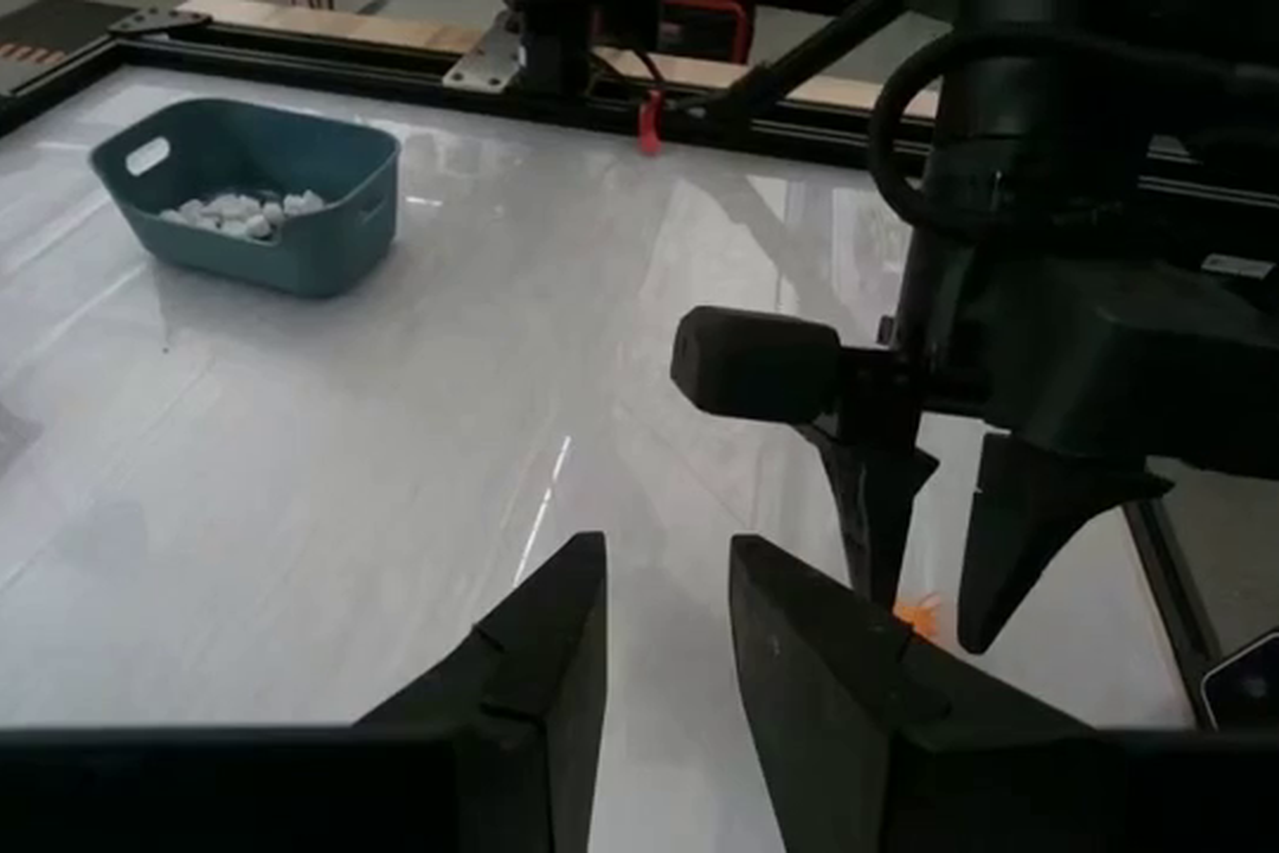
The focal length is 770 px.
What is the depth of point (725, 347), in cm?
20.3
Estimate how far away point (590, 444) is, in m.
0.360
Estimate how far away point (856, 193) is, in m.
0.541
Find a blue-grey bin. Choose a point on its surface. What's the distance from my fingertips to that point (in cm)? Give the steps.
Where the fingertips would meet: pixel (672, 567), depth ≈ 11.0 cm
Blue-grey bin: pixel (249, 150), depth ≈ 47.2 cm
Ahead = object depth - fingertip depth = 47.2 - 11.0 = 36.2 cm
Right of the fingertips ≈ -22.8 cm
Down from the fingertips ≈ -19.4 cm
Total distance = √(ahead² + right² + down²) = √(36.2² + (-22.8)² + (-19.4)²) = 47.0 cm
